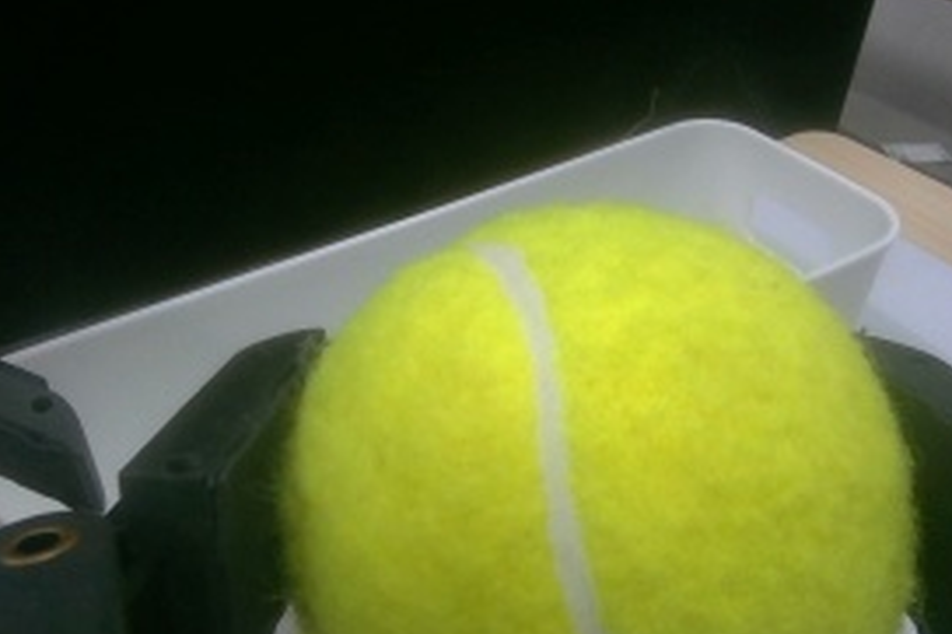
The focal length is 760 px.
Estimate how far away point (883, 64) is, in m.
2.18
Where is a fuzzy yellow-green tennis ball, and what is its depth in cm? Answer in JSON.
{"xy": [600, 509], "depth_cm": 5.9}
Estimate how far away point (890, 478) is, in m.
0.07
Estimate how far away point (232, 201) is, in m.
1.11
